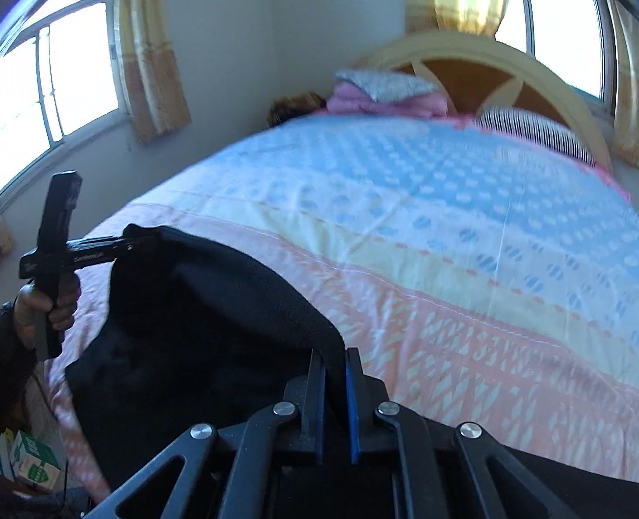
[request] Along the viewing direction, how far away is the point at (273, 214)? Give it in millimetres. Leave out the unit.
[reply] 453
[request] need distance the point at (356, 200) to the point at (488, 88)
Give it in millimetres. Leave out the unit.
[reply] 1336
[request] How far from the point at (273, 214) is the point at (328, 53)? Give it in millimetres. Leave out the unit.
[reply] 1685
